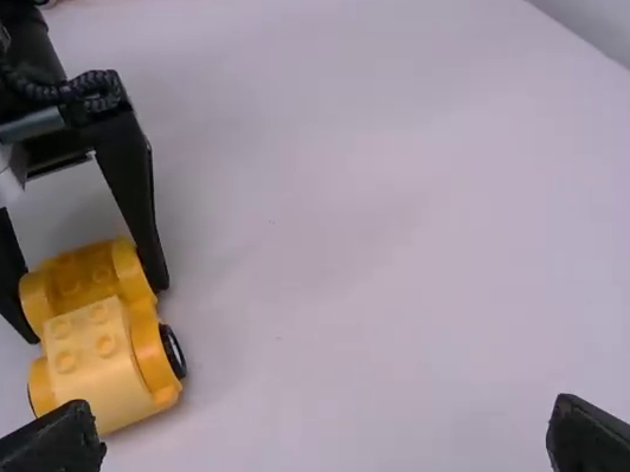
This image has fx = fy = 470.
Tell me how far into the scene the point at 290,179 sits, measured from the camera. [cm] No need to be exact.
30 cm
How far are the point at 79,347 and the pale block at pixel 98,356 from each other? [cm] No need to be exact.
1 cm
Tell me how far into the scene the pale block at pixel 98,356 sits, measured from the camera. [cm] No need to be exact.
19 cm
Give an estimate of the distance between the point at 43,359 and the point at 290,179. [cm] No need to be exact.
17 cm
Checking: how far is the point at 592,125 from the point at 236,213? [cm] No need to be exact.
26 cm
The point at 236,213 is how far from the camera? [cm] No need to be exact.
28 cm
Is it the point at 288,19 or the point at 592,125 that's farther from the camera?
the point at 288,19
